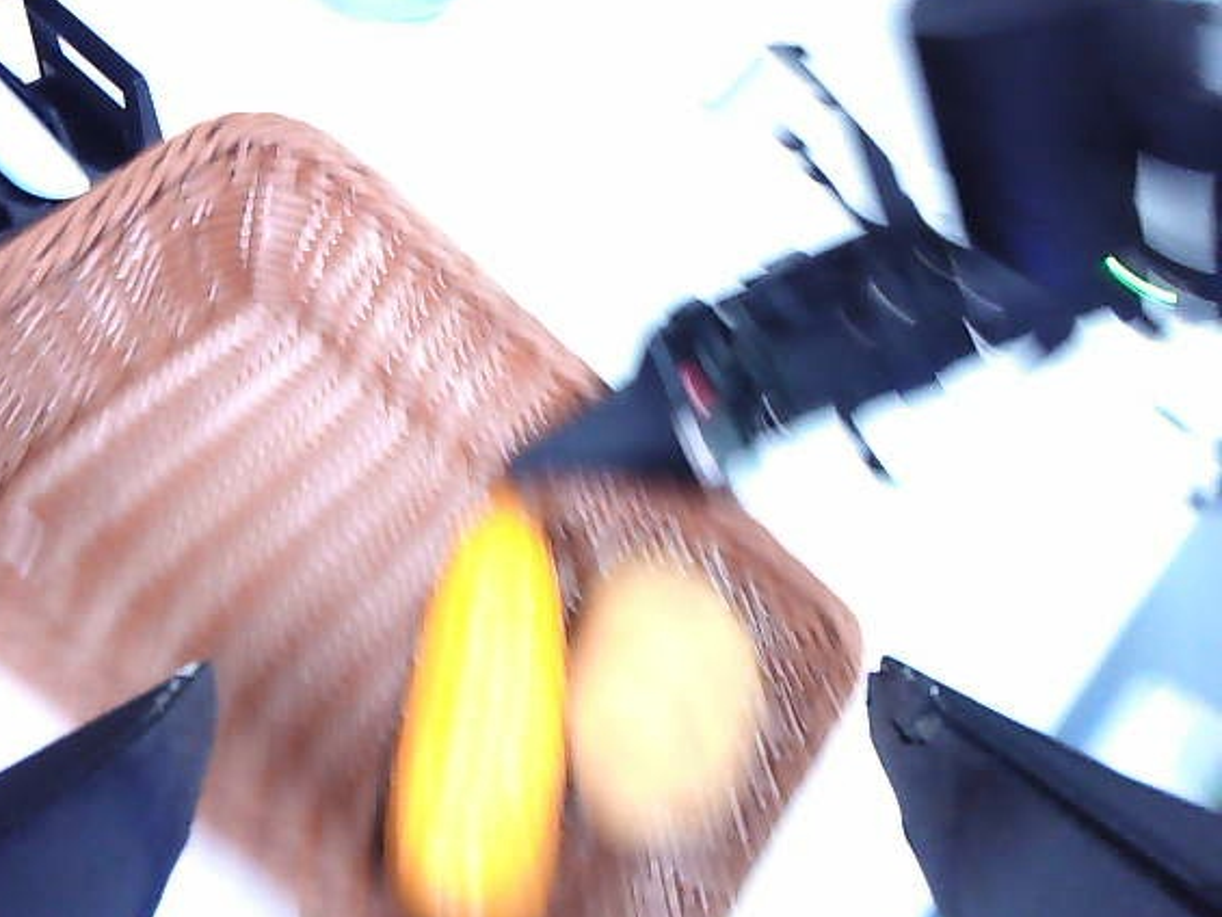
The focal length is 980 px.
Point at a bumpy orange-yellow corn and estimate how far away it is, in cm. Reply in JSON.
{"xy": [476, 721], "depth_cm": 29.0}
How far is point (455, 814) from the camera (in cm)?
27.9
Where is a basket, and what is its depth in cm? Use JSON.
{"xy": [187, 453], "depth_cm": 37.6}
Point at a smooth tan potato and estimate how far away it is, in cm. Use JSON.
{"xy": [665, 699], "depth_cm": 31.4}
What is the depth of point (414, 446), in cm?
40.2
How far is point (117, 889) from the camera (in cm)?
7.8
